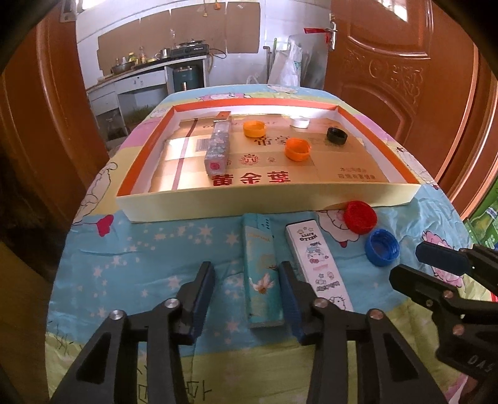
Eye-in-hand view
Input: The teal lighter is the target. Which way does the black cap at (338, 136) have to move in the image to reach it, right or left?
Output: Left
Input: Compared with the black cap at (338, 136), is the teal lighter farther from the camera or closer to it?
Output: Closer
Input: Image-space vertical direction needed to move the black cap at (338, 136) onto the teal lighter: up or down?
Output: Down
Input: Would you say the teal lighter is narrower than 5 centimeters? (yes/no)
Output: Yes
